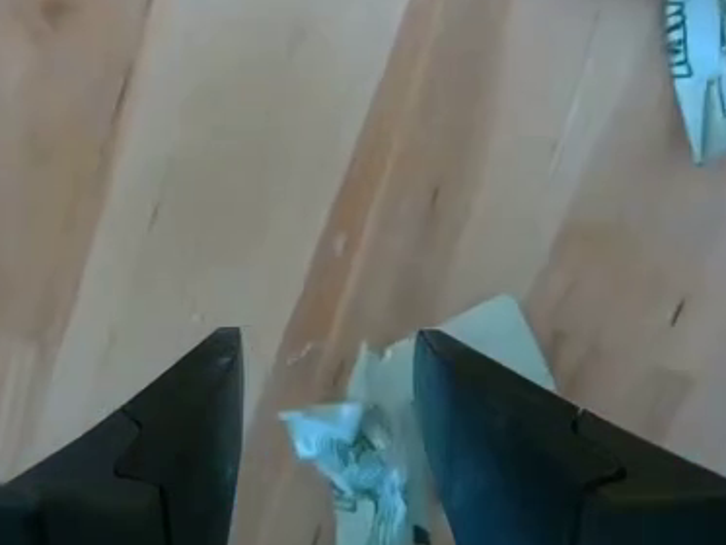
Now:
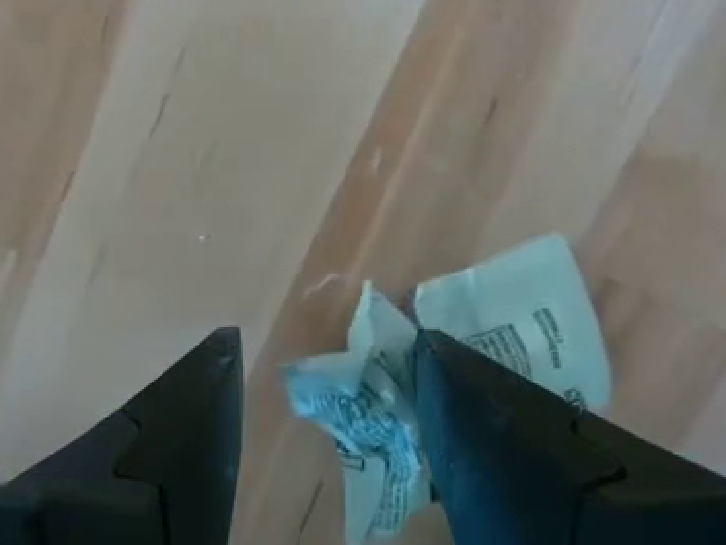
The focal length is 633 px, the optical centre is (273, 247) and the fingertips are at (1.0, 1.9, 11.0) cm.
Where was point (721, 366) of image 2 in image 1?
[673, 403]
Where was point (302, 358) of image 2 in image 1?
[302, 407]
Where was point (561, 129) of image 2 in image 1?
[497, 207]
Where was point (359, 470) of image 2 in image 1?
[350, 511]
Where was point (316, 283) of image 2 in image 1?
[297, 352]
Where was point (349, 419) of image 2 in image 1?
[345, 463]
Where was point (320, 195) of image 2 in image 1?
[294, 277]
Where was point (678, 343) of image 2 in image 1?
[626, 386]
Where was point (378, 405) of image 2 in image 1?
[370, 452]
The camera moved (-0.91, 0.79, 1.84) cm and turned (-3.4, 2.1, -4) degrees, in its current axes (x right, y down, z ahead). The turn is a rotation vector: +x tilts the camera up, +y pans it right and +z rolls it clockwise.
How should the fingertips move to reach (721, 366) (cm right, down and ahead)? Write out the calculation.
Match in image 1: (673, 403)
Lens distortion: small
Corrected for the turn = (673, 403) rotated by (3.4, -2.1, 4) degrees = (626, 386)
Parallax in x = 626 - 721 = -95 px
Pixels from centre = 626 - 273 = 353 px
Depth = (focal length * move right - pixels from centre * move ahead) / parallax = (633 * (-0.91) - 353 * 1.84) / (-95) = (-576.03 - 649.52) / (-95) = -1225.55 / (-95) = 12.9 cm
Right of the camera = (x - centre x) * depth / focal length = (721 - 273) * 12.9 / 633 = 9.1 cm
Down from the camera = (y - centre y) * depth / focal length = (366 - 247) * 12.9 / 633 = 2.4 cm
Offset = (right, down, depth) - fingertips = (9.1, 2.4, 12.9) - (1.0, 1.9, 11.0) = (8.1, 0.5, 1.9) cm
Would closing now pinch that exact spot? no
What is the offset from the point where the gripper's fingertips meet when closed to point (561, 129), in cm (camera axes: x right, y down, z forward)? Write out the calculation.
Match in image 1: (497, 207)
Lens distortion: small
Corrected for the turn = (497, 207) rotated by (3.4, -2.1, 4) degrees = (476, 185)
Parallax in x = 476 - 561 = -85 px
Pixels from centre = 476 - 273 = 203 px
Depth = (focal length * move right - pixels from centre * move ahead) / parallax = (633 * (-0.91) - 203 * 1.84) / (-85) = (-576.03 - 373.52) / (-85) = -949.55 / (-85) = 11.2 cm
Right of the camera = (x - centre x) * depth / focal length = (561 - 273) * 11.2 / 633 = 5.1 cm
Down from the camera = (y - centre y) * depth / focal length = (129 - 247) * 11.2 / 633 = -2.1 cm
Offset = (right, down, depth) - fingertips = (5.1, -2.1, 11.2) - (1.0, 1.9, 11.0) = (4.1, -4.0, 0.2) cm
Would closing now pinch that exact spot? no
